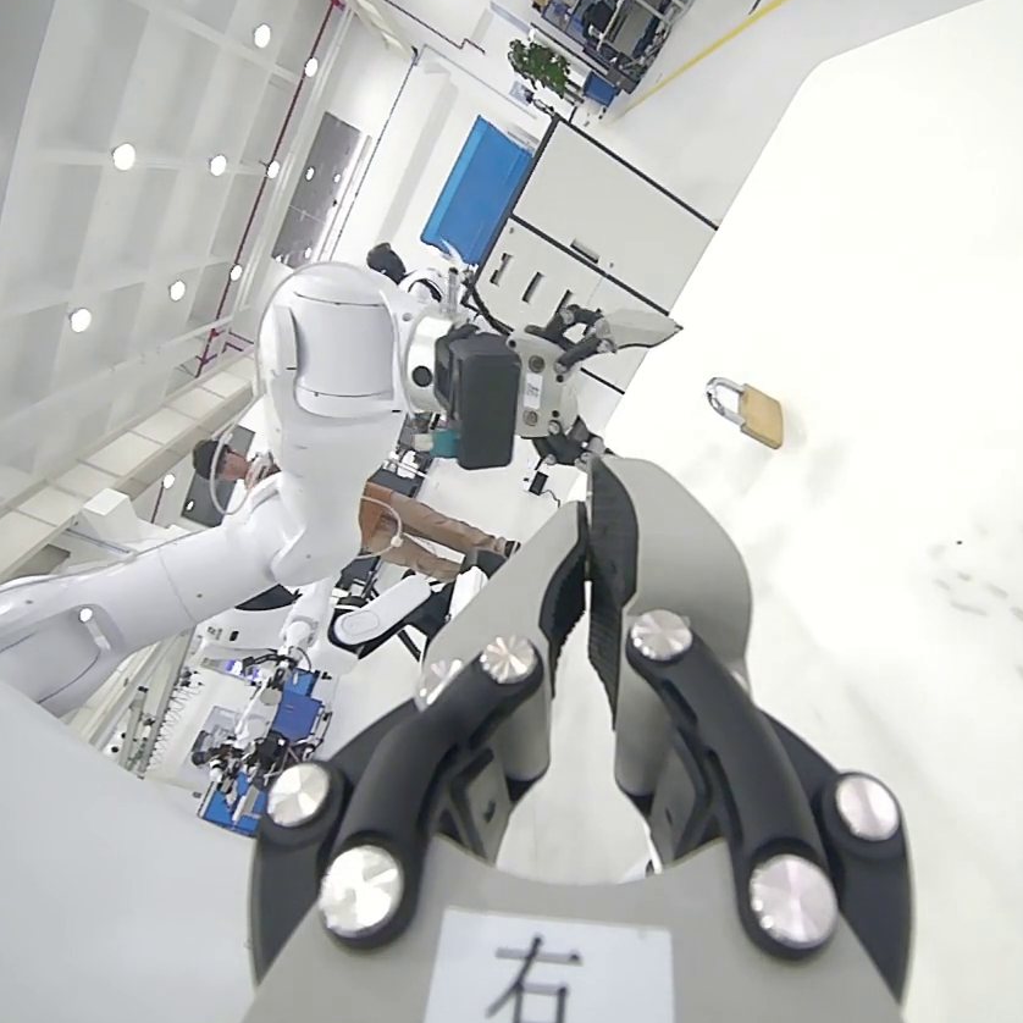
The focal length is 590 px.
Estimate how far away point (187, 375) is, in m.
6.078
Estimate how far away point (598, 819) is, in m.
0.435
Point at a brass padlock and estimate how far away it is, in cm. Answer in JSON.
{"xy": [750, 408], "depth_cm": 42.8}
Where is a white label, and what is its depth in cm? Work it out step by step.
Position in the image: (523, 990)
Edge pixels: (431, 981), (674, 1006)
Apparent size = √((674 - 431)² + (1006 - 981)²) = 244 px
Actual size ≈ 2.2 cm
Distance = focal length × actual size / apparent size = 590 × 2.2 / 244 = 5.3 cm
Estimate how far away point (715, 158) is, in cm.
319.4
